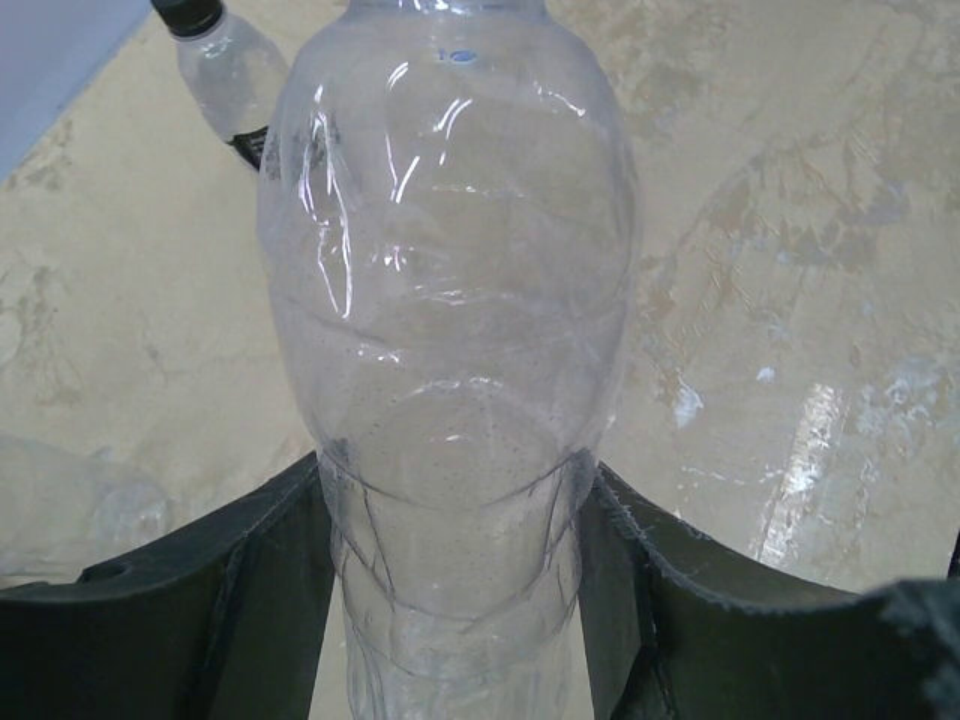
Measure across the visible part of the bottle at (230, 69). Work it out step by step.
Physical size ≈ 5.4 cm
Opposite edges: (190, 92), (275, 46)
Size in the image = √((275 − 190)² + (92 − 46)²) = 97 px
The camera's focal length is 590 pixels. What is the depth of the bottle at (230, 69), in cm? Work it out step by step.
Distance from the camera = focal length × physical size / size in the image = 590 × 5.4 / 97 = 32.8 cm
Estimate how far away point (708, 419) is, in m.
0.32
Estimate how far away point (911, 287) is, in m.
0.33
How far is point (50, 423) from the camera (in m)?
0.38
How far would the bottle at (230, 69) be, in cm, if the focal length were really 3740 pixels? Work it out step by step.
Distance from the camera = focal length × physical size / size in the image = 3740 × 5.4 / 97 = 208.2 cm
